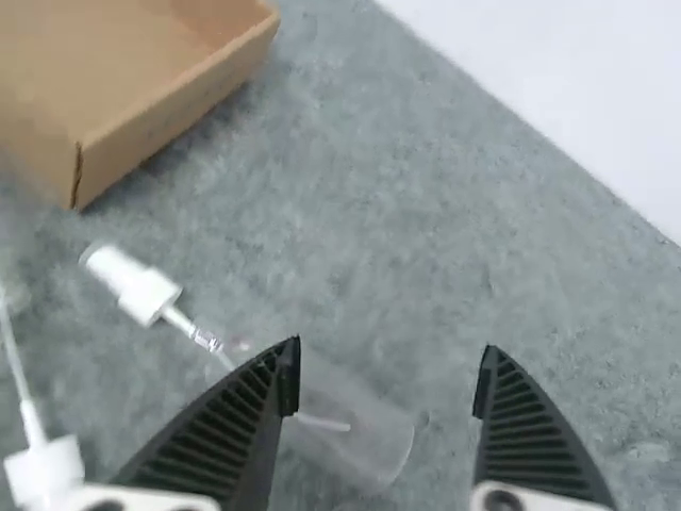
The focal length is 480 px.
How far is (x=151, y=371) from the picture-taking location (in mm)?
218

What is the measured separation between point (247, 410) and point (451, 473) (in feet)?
0.70

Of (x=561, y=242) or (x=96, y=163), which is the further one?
(x=561, y=242)

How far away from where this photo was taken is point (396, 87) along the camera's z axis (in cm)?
38.9

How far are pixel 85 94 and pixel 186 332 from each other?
0.14m

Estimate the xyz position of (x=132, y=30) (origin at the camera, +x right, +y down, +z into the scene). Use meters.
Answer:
(-0.128, -0.133, 0.282)

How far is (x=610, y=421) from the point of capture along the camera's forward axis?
0.35 metres

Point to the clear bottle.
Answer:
(363,430)

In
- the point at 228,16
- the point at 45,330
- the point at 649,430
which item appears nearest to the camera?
the point at 45,330

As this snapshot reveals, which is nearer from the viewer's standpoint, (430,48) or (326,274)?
(326,274)

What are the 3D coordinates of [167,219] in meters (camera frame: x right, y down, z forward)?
(-0.095, -0.019, 0.249)

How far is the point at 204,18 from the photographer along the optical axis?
0.29 metres

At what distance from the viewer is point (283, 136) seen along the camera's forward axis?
1.012 feet

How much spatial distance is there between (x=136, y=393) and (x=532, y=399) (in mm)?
175

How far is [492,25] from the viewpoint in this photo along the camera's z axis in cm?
40.9

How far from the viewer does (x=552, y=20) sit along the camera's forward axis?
0.39 meters

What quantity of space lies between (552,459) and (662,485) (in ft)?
1.18

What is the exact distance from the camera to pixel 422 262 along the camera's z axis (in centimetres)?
32.8
